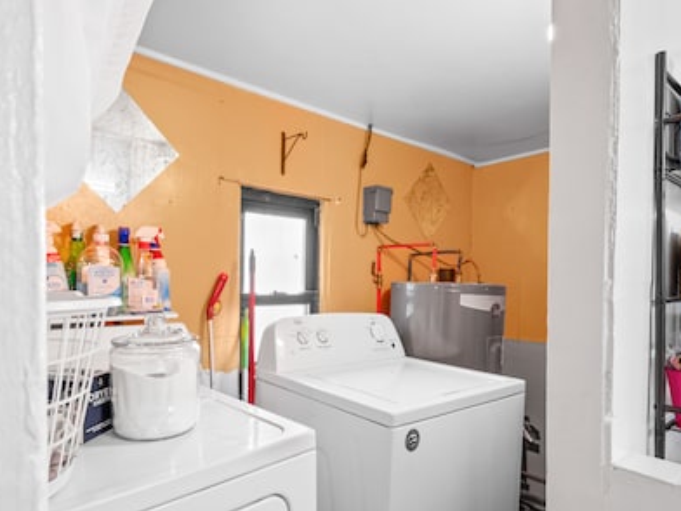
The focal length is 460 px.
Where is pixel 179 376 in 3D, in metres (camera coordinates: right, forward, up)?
(-0.40, 1.07, -0.30)

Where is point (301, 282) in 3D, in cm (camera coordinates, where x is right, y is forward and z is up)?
(-26, 289, -18)

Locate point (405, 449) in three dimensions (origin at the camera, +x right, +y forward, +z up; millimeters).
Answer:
(214, 1503, -657)

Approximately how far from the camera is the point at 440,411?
64.2 inches

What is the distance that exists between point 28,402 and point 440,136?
11.2ft

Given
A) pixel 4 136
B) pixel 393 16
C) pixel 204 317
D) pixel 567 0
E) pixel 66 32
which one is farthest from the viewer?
pixel 204 317

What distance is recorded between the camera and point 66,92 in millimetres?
500

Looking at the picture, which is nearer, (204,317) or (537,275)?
(204,317)

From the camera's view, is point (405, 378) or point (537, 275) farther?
point (537, 275)

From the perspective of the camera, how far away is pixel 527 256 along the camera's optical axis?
3577 millimetres

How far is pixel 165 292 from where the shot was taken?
6.79 ft

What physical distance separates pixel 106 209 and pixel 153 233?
23cm

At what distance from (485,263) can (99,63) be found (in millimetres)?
3502

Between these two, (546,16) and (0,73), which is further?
(546,16)

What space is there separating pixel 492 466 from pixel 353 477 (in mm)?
610

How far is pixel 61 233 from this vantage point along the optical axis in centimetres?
189

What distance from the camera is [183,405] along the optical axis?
42.0 inches

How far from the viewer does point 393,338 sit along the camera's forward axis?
8.30ft

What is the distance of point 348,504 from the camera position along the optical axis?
1.59 metres

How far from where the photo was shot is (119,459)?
2.95 ft

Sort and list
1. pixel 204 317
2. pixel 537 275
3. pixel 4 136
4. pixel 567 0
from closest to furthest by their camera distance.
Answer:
1. pixel 4 136
2. pixel 567 0
3. pixel 204 317
4. pixel 537 275

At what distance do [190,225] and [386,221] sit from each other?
141 centimetres

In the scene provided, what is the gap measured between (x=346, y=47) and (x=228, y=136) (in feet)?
2.50
